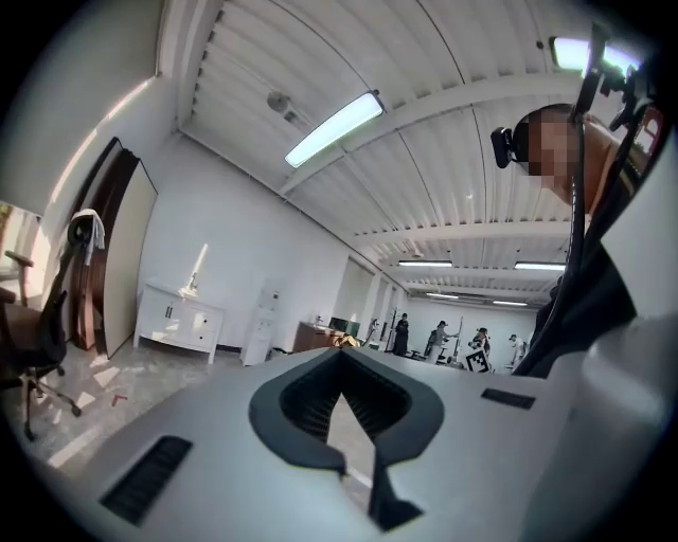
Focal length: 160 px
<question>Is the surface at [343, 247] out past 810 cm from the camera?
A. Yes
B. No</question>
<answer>B. No</answer>
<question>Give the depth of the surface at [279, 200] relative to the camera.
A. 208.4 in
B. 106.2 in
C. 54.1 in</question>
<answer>B. 106.2 in</answer>
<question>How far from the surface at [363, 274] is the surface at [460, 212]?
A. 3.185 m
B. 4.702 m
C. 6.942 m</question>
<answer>A. 3.185 m</answer>
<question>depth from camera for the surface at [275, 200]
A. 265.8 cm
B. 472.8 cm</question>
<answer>A. 265.8 cm</answer>
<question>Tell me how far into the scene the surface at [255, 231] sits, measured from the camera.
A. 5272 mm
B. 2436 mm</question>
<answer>B. 2436 mm</answer>
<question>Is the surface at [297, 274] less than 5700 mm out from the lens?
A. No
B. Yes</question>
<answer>B. Yes</answer>
